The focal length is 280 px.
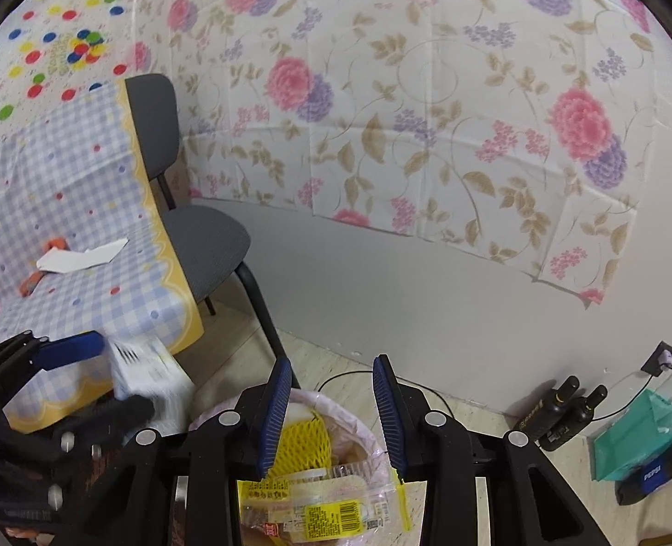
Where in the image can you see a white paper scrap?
(83, 259)

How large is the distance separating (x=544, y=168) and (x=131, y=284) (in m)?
0.594

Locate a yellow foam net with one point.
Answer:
(302,441)

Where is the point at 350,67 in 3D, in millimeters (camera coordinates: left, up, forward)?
(-26, 341, 382)

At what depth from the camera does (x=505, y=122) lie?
1.045ft

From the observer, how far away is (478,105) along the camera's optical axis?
32.6cm

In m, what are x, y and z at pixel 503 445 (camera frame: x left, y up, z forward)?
(-0.050, -0.050, 0.062)

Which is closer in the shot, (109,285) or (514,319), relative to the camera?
(109,285)

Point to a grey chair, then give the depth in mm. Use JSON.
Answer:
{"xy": [203, 248], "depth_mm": 356}

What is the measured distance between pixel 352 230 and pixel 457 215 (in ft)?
0.675

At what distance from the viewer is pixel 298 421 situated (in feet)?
1.112

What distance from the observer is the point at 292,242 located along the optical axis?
0.648 meters

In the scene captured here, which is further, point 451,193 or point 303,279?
point 303,279

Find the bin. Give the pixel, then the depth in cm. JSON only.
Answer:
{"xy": [369, 446], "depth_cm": 31.7}

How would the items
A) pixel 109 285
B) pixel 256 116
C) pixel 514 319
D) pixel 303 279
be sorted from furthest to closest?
pixel 303 279 → pixel 256 116 → pixel 514 319 → pixel 109 285

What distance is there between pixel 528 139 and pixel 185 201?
0.881m

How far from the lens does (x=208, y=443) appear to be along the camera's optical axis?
0.061 meters

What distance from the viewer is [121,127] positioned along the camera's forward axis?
419 mm

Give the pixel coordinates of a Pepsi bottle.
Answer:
(650,473)

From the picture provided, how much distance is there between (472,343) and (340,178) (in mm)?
429

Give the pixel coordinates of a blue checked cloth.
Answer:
(51, 174)

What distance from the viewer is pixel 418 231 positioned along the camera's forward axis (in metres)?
0.484

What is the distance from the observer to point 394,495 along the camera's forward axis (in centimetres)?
26.3
